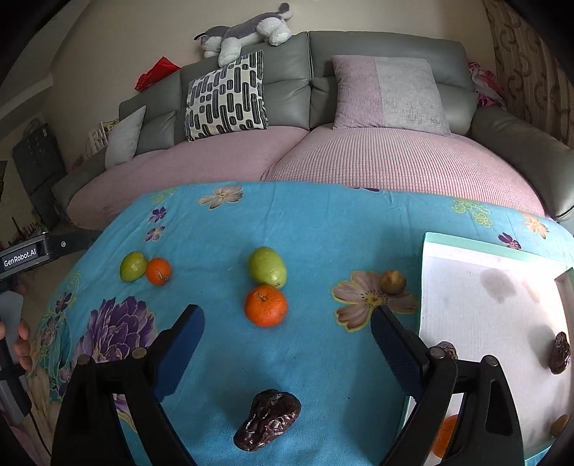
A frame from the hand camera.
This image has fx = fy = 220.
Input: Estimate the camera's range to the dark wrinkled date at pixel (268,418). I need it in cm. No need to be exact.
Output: 11
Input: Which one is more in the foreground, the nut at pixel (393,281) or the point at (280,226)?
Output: nut at pixel (393,281)
